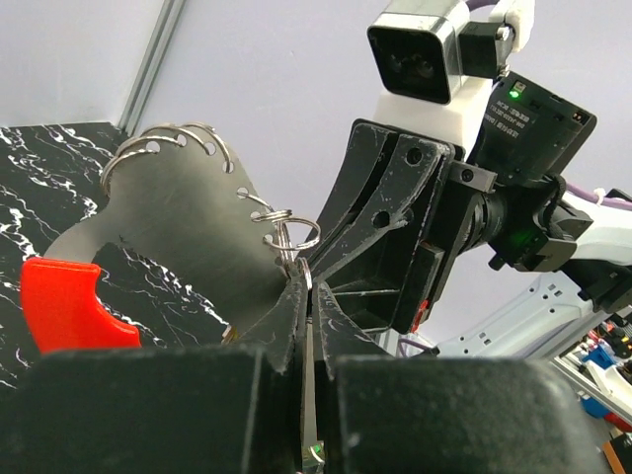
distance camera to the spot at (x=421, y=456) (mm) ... 30
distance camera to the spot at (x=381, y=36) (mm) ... 181
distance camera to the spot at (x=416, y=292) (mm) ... 199
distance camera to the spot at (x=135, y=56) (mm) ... 786
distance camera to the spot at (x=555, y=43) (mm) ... 633
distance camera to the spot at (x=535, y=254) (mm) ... 257
